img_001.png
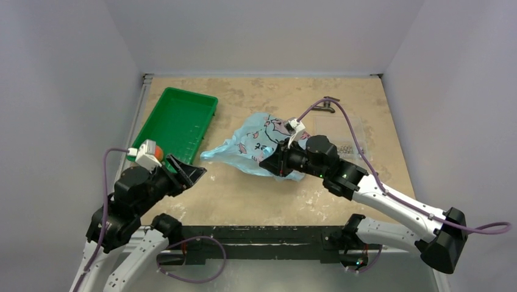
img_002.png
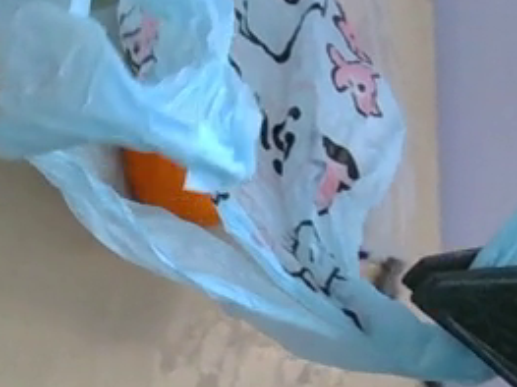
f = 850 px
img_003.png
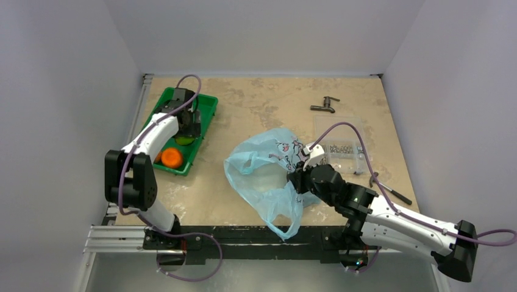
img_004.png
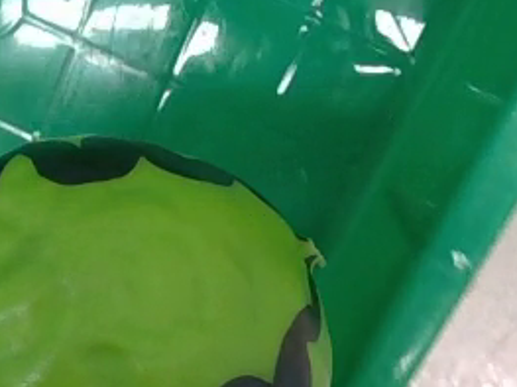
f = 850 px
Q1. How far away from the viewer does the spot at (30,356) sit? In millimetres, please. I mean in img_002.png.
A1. 441 mm

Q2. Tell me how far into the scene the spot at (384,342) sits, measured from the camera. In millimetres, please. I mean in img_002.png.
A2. 343 mm

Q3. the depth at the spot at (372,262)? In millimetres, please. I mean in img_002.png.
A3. 752 mm

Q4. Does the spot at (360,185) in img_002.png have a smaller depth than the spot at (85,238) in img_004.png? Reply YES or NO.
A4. NO

